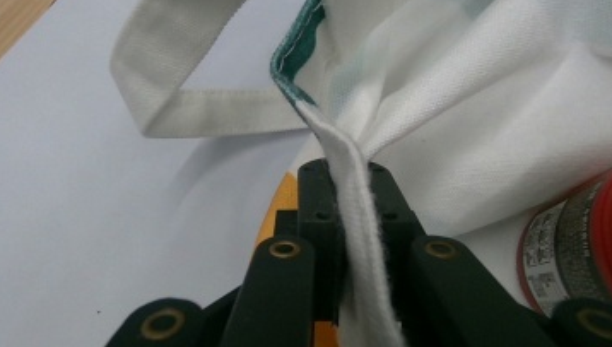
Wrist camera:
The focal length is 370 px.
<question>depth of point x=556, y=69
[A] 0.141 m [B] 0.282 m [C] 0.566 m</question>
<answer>A</answer>
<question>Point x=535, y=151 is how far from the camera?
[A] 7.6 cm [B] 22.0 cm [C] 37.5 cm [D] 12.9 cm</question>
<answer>D</answer>
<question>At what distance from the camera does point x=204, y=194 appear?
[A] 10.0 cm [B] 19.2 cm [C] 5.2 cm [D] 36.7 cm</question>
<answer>B</answer>
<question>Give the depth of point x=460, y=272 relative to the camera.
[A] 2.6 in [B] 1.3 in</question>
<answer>A</answer>
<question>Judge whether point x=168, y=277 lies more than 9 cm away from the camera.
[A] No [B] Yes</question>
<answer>B</answer>
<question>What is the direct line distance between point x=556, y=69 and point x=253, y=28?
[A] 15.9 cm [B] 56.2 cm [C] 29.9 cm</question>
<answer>A</answer>
